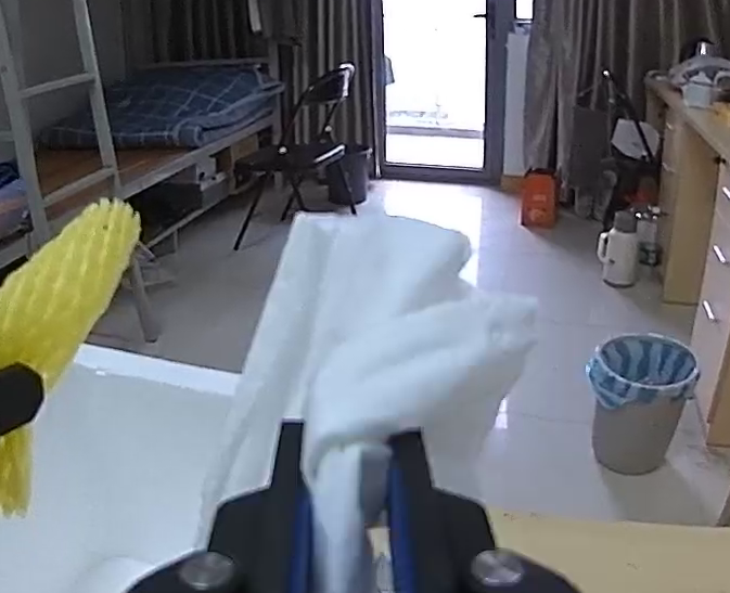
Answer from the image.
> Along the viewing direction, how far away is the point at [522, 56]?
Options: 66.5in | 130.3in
130.3in
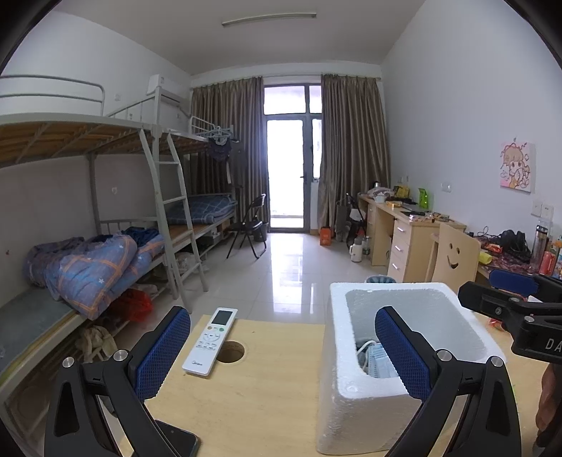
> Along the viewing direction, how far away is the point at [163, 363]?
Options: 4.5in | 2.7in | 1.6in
2.7in
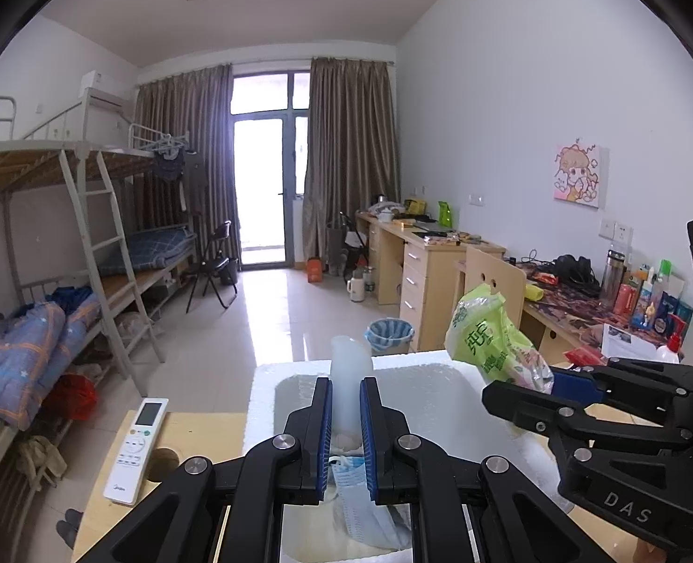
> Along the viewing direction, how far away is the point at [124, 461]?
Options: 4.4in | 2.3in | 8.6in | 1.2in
8.6in
